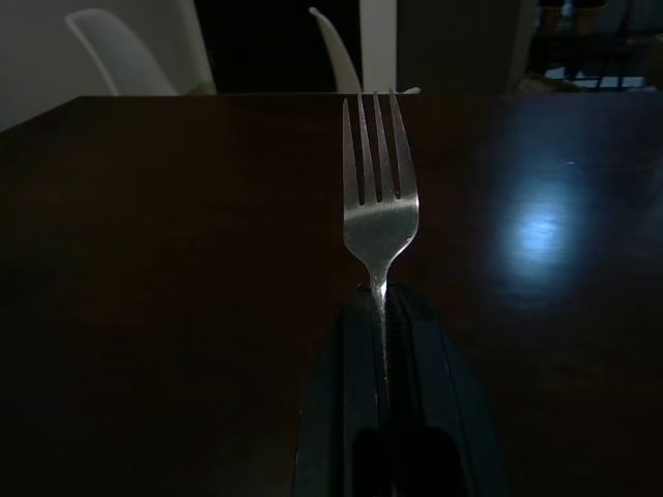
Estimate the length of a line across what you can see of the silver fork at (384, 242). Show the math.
Real span: about 1.9 cm
Endpoints: (345, 242), (410, 242)
Span in pixels = 410 - 345 = 65 px
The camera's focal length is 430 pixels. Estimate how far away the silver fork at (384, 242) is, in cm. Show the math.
Depth = focal length * real span / span in pixels = 430 * 1.9 / 65 = 12.6 cm
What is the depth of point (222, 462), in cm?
17.4
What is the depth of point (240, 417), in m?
0.190
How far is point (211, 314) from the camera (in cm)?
24.6
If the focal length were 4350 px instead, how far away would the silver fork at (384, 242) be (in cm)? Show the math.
Depth = focal length * real span / span in pixels = 4350 * 1.9 / 65 = 127.2 cm
